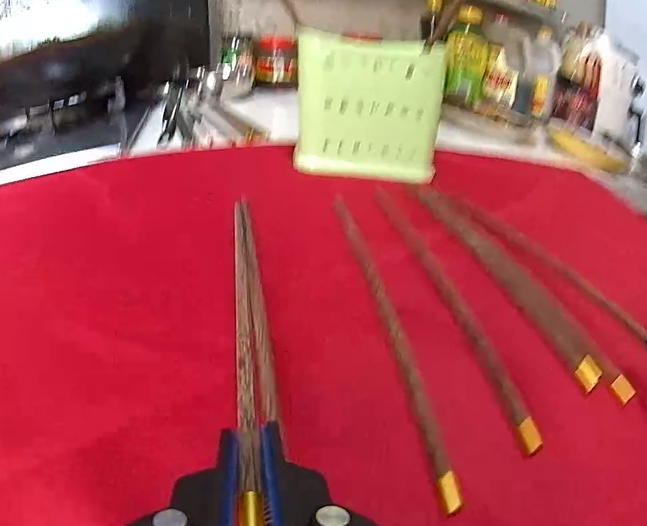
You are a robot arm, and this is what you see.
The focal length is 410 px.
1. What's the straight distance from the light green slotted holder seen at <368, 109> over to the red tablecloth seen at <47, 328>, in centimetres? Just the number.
32
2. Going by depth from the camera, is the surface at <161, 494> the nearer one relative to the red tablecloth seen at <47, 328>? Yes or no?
Yes
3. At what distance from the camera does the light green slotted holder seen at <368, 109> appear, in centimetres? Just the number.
37
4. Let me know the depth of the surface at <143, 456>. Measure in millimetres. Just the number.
137
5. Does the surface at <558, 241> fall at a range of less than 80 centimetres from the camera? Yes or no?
Yes
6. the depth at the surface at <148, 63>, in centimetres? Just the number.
73
